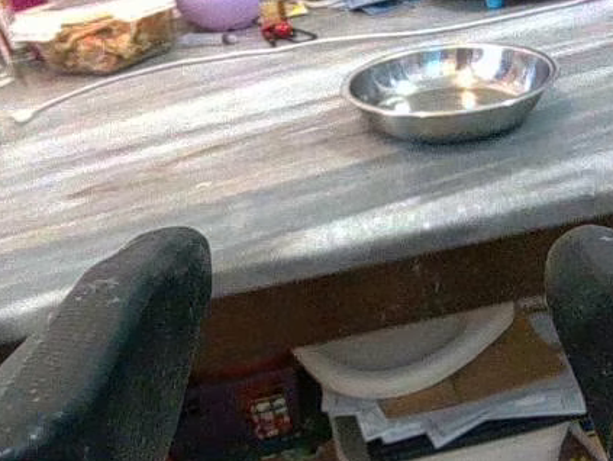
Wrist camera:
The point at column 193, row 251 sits 96 millimetres from the camera.
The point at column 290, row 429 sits 997 millimetres from the camera.
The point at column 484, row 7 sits 652 millimetres from the camera.
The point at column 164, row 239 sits 92 millimetres from the camera.
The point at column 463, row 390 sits 775 millimetres from the camera.
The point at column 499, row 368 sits 791 millimetres from the camera.
